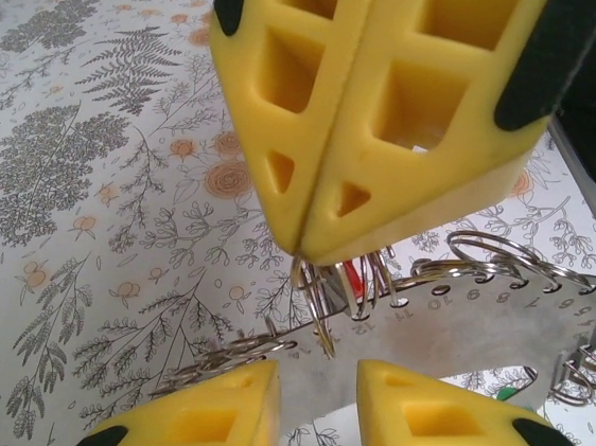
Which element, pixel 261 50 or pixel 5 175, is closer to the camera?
pixel 261 50

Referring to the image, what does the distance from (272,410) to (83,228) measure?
0.252m

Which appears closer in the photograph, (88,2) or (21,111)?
(21,111)

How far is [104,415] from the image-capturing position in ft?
0.698

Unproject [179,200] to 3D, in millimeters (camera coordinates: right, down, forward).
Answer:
(-85, -16, 302)

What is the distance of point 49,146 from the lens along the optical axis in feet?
1.132

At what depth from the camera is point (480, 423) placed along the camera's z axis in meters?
0.063

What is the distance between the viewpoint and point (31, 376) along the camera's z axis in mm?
227

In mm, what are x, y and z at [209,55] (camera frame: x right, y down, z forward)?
(-89, -170, 422)

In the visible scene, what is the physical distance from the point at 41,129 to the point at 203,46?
176 mm

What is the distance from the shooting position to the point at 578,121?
32.9 centimetres

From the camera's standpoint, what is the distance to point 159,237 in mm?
282

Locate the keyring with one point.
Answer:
[467, 322]

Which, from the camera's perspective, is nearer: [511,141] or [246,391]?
[511,141]

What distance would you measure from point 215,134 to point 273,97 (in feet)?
0.952

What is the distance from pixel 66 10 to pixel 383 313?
1.844ft

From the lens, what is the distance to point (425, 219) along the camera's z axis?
0.060 meters

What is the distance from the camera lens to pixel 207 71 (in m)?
0.404
